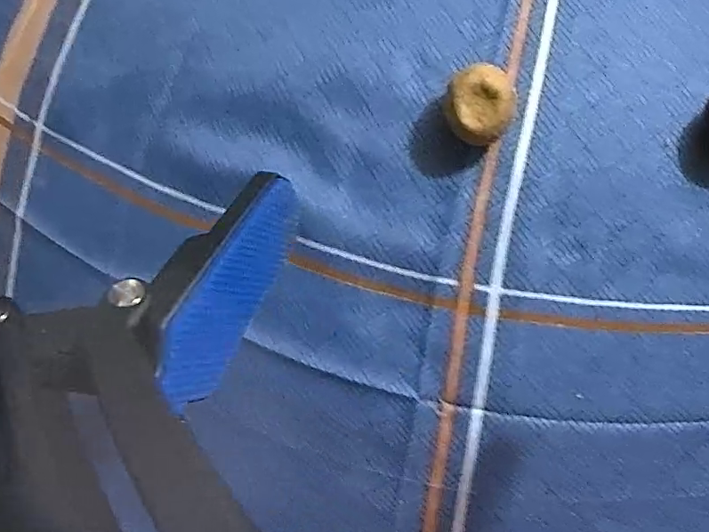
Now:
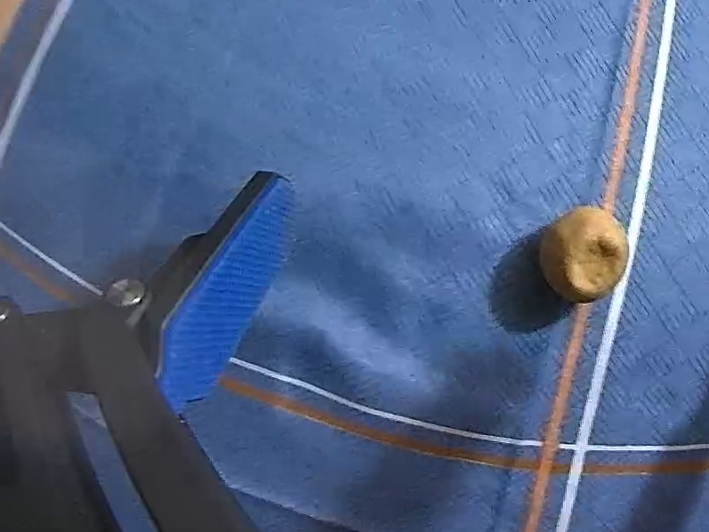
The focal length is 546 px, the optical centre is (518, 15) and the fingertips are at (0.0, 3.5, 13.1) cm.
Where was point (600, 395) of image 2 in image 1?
[510, 239]
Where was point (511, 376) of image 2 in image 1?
[428, 216]
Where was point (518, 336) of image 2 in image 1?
[433, 180]
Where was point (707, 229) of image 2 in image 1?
[607, 91]
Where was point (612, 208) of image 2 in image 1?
[514, 72]
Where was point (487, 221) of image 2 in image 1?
[407, 85]
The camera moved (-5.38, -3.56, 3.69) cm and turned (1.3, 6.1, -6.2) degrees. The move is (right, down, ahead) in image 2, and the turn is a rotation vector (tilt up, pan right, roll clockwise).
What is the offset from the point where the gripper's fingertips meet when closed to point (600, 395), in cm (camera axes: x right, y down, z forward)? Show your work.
In image 1: (510, 239)
Lens distortion: too large to triangulate
Depth by eye ≈ 13.3 cm
Right of the camera ≈ 2.5 cm
Down from the camera ≈ 11.3 cm
From the fingertips = (right, down, depth) - fingertips = (2.5, 11.3, 13.3) - (0.0, 3.5, 13.1) = (2.5, 7.8, 0.2) cm
Between the fingers? no
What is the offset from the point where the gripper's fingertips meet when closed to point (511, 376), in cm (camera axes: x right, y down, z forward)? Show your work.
In image 1: (428, 216)
Lens distortion: significant, but it mostly cancels in the depth
With the camera's turn undone = (428, 216) rotated by (-1.3, -6.1, 6.2) degrees = (343, 221)
Parallax in x = 343 - 511 = -168 px
Pixels from centre = 343 - 518 = -175 px
Depth = (focal length * move right - pixels from centre * move ahead) / parallax = (546 * (-5.38) - (-175) * 3.69) / (-168) = (-2937.48 - (-645.75)) / (-168) = -2291.73 / (-168) = 13.6 cm
Right of the camera ≈ -0.2 cm
Down from the camera ≈ 10.7 cm
From the fingertips = (right, down, depth) - fingertips = (-0.2, 10.7, 13.6) - (0.0, 3.5, 13.1) = (-0.2, 7.2, 0.5) cm
Between the fingers? no
